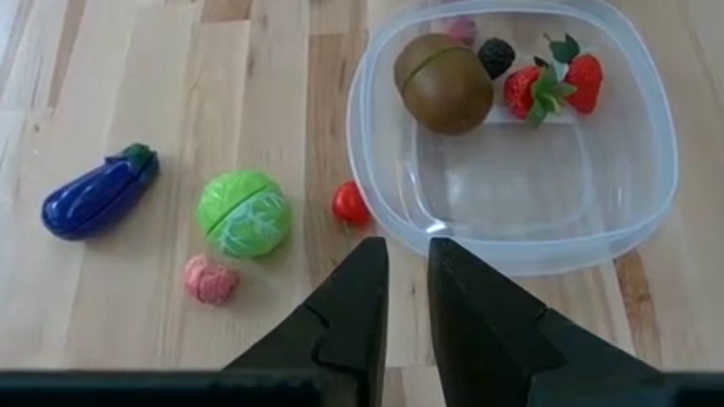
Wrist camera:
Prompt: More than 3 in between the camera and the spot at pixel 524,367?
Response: no

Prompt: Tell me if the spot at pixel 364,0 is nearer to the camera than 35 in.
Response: yes

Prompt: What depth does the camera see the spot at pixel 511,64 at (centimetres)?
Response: Depth: 34 cm.

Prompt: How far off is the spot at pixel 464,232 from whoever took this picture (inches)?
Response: That's 12 in.

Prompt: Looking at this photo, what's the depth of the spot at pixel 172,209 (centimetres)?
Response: Estimated at 33 cm.

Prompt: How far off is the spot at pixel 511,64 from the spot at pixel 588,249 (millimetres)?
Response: Roughly 126 mm in a straight line.

